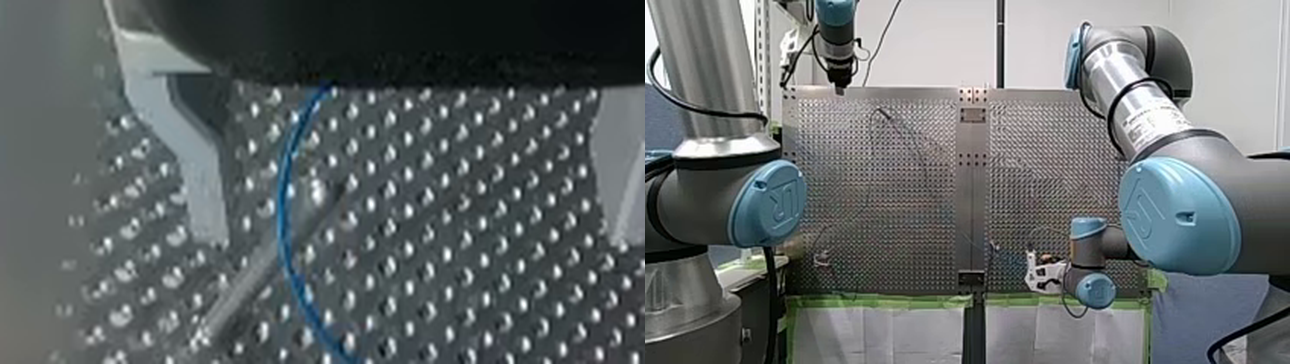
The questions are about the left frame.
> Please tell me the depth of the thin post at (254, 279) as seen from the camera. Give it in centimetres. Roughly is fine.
Around 39 centimetres.
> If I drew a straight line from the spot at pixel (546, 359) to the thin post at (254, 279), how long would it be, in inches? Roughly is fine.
My estimate is 7 inches.
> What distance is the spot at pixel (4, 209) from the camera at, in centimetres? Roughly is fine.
That's 45 centimetres.
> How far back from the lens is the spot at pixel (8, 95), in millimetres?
It's roughly 470 millimetres from the lens.
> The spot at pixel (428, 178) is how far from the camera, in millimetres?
Roughly 523 millimetres from the viewpoint.
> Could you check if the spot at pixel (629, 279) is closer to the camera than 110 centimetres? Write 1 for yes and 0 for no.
1
